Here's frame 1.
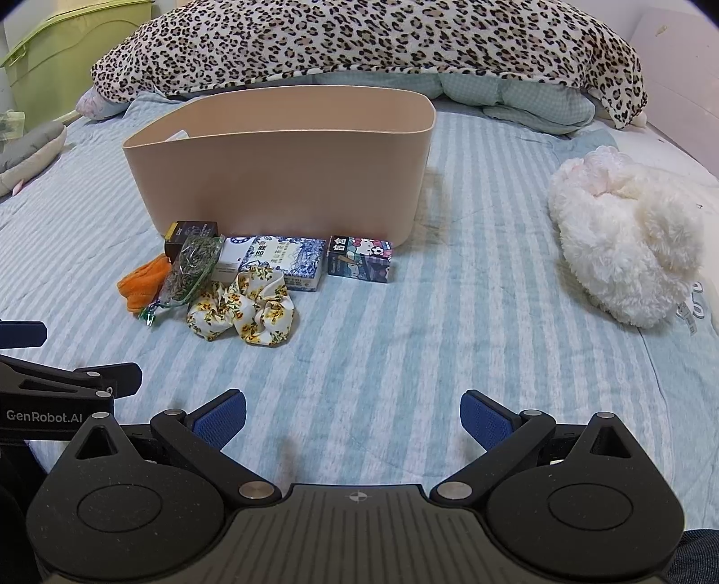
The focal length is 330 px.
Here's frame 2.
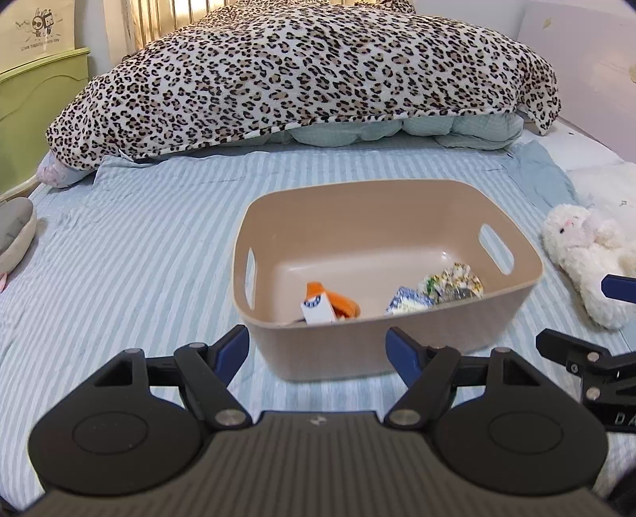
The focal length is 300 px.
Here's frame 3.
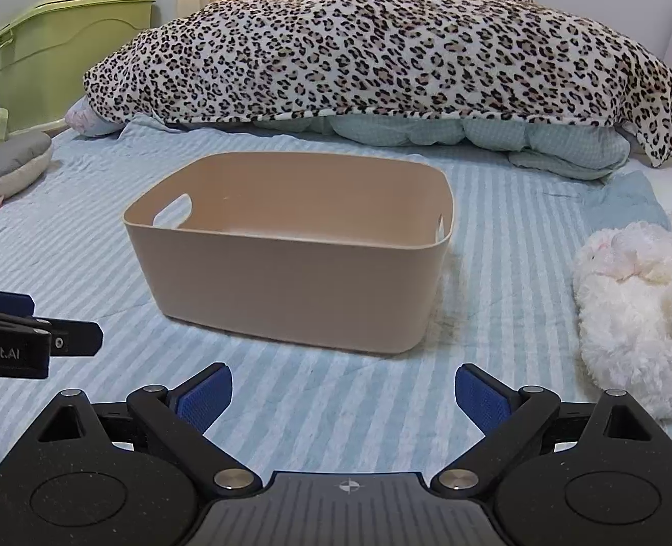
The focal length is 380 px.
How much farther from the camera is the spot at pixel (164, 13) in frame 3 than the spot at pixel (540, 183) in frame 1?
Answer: 84.7 centimeters
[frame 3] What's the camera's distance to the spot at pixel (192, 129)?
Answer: 91.6 centimeters
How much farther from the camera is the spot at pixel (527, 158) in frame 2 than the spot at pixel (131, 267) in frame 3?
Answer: 20.4 centimeters
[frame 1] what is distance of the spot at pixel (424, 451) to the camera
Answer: 19.2 centimeters
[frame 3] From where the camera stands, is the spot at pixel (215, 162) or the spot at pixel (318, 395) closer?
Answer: The spot at pixel (318, 395)
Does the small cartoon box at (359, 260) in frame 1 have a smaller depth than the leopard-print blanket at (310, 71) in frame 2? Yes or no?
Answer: Yes
